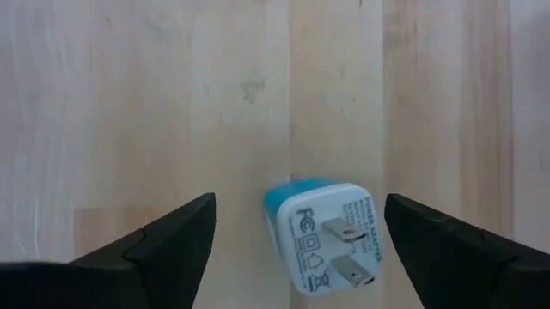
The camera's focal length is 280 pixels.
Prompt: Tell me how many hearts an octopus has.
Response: An octopus has three hearts.

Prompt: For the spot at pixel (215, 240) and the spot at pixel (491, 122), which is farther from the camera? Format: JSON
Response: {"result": "spot at pixel (491, 122)"}

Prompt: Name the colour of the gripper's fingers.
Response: The gripper's fingers are black.

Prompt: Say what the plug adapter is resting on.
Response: The plug adapter is resting on a wooden surface.

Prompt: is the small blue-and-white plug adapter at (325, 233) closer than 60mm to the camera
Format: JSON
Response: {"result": false}

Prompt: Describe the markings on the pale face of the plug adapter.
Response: Small dark printed text and symbols

